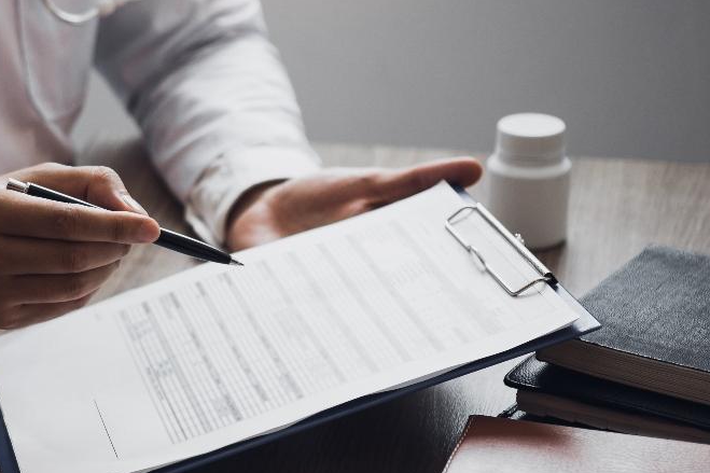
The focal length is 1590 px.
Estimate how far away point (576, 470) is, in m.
0.71
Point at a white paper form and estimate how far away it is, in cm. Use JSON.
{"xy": [253, 345], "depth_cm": 84.1}
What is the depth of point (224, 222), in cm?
104.4
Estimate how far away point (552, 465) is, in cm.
71.9
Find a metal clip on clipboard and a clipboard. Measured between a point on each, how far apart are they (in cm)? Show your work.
Metal clip on clipboard: pixel (509, 238), depth ≈ 84.9 cm
Clipboard: pixel (322, 416), depth ≈ 77.7 cm
Difference in the image plane ≈ 14.1 cm
Depth difference = 84.9 − 77.7 = 7.2 cm
Total distance = √(difference in the image plane² + depth difference²) = √(14.1² + 7.2²) = 15.8 cm
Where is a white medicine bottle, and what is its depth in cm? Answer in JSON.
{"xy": [529, 178], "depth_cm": 96.8}
